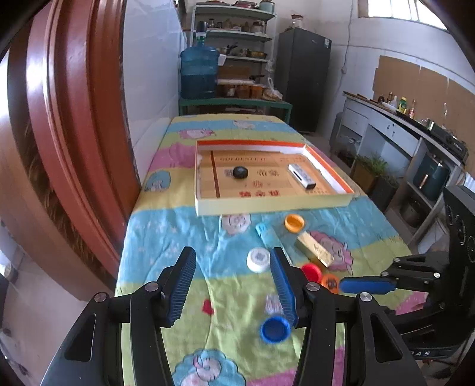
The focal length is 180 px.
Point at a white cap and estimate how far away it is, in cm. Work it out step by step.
Location: (258, 260)
Edge pixels: (257, 273), (258, 247)
Span in pixels = √((258 - 257)² + (273 - 247)²) = 26 px
Physical span ≈ 3.3 cm
Distance from the camera = focal length · physical span / span in pixels = 180 · 3.3 / 26 = 22.8 cm
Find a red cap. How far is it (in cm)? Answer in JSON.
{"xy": [312, 272], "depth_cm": 20.8}
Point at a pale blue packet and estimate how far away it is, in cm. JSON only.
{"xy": [267, 234], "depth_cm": 24.9}
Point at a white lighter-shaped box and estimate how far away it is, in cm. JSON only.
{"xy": [301, 175], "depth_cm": 36.7}
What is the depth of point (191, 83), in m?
1.02
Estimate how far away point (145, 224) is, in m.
0.26
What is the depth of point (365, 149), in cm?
123.1
